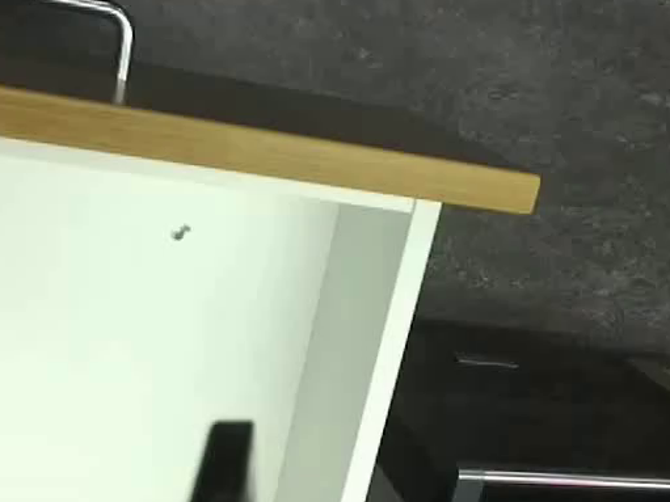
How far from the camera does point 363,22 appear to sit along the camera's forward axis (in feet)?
4.313

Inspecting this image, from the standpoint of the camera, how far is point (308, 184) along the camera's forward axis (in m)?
0.391

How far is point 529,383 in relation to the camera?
113.0 cm

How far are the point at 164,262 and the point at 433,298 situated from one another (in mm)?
971

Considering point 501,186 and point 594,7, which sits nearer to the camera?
point 501,186

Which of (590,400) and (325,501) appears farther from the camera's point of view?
(590,400)

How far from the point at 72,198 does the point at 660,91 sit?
1.165 m

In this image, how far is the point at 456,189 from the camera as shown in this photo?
408mm

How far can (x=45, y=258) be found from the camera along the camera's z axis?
49.9cm

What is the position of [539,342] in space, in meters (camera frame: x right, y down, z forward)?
(0.315, 0.143, 1.477)

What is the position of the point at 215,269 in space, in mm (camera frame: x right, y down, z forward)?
(-65, 10, 527)

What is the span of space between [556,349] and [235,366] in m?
0.992

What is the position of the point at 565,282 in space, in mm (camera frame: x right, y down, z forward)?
(361, 51, 1511)

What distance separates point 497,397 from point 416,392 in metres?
0.111

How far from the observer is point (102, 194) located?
497 mm

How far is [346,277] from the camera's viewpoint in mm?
515

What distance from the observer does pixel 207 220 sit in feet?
1.696

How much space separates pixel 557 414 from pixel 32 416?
64.7 centimetres

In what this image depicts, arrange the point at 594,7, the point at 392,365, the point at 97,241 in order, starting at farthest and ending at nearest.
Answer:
the point at 594,7 → the point at 97,241 → the point at 392,365

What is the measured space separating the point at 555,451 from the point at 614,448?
0.084m

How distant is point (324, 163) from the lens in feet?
1.271

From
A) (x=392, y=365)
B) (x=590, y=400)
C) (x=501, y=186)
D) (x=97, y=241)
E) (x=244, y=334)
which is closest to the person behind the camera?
(x=501, y=186)

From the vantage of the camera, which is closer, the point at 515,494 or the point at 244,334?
the point at 244,334
